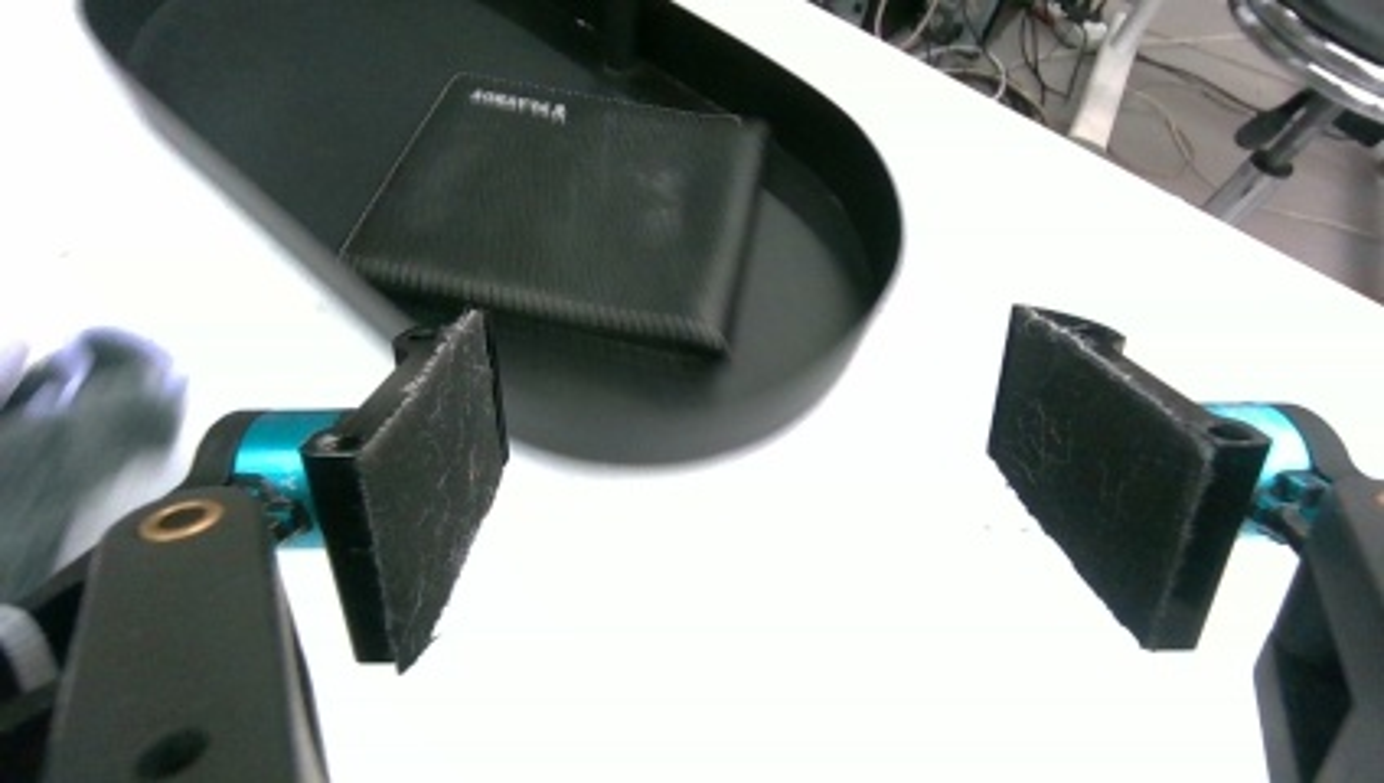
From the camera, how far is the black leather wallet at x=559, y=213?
212 mm
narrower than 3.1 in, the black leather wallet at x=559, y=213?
no
